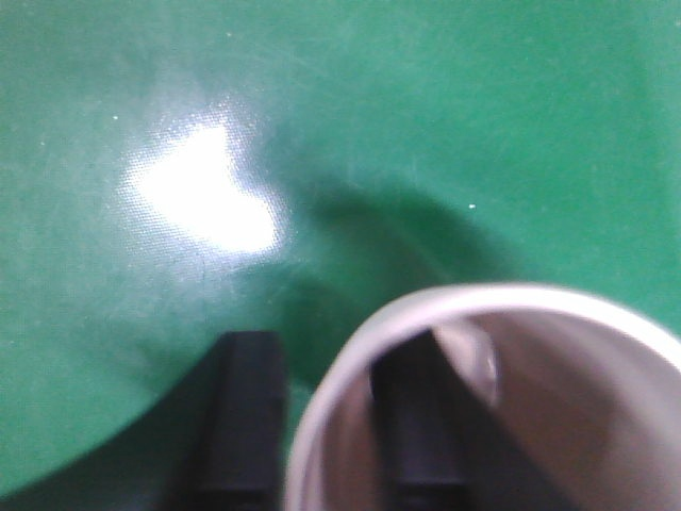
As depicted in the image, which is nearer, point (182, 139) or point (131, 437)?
point (131, 437)

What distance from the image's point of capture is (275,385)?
0.094m

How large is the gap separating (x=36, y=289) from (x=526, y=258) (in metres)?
0.173

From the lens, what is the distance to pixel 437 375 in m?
0.091

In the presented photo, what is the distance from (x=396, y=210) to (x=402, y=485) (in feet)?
0.410

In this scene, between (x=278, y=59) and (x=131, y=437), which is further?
(x=278, y=59)

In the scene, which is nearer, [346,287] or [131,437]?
[131,437]

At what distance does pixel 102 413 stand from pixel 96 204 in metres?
0.074

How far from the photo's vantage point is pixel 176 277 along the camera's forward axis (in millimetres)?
186

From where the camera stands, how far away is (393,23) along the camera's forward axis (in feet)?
0.602

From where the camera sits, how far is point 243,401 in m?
0.089

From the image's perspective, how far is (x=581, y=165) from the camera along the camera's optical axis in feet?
0.621

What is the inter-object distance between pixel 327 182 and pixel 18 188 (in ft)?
0.349

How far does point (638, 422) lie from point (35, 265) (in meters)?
0.185

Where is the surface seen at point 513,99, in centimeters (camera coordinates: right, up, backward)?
(6.4, 4.6, -18.7)

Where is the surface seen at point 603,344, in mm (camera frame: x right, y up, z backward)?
(62, -26, -120)

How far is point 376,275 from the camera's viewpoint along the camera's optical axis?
0.620ft

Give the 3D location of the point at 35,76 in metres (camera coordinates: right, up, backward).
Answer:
(-0.100, 0.053, -0.181)

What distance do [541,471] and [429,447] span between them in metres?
0.015

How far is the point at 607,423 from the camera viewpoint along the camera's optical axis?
5.08 inches

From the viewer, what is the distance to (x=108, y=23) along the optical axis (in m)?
0.180
